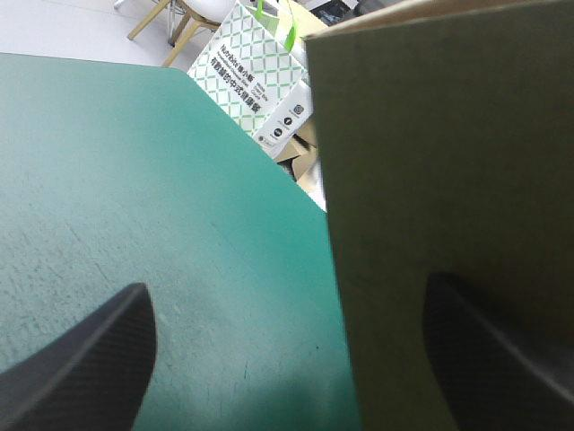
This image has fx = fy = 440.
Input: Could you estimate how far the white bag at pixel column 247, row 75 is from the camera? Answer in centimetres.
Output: 120.3 cm
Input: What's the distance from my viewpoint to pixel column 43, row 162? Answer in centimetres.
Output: 50.4 cm
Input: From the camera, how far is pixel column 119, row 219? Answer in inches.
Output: 20.1 in
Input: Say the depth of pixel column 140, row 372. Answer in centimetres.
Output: 10.8 cm
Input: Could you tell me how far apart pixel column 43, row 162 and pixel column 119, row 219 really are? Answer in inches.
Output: 4.1 in
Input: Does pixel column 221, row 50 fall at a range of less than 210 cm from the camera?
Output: yes
